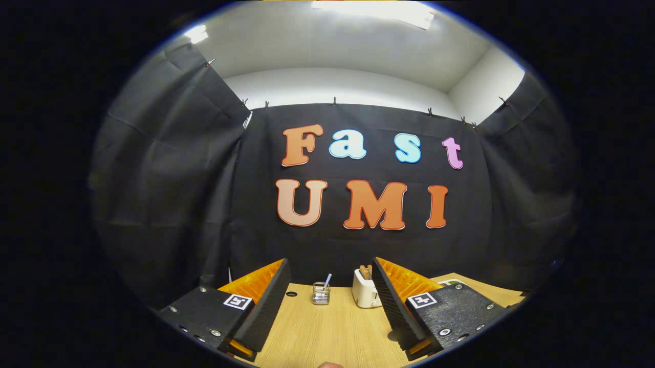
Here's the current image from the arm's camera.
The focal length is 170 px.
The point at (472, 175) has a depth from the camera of nine hundred twenty millimetres.
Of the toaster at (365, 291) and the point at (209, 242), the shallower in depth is the toaster at (365, 291).
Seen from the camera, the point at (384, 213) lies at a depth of eight hundred forty-eight millimetres.
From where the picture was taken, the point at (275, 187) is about nine hundred fifteen millimetres away.
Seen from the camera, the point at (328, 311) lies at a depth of four hundred fifty-four millimetres.
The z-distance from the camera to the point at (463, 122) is one thousand fifty-eight millimetres.
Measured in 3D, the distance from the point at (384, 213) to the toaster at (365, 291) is four hundred eighty-two millimetres.
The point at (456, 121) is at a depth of one thousand sixty millimetres.
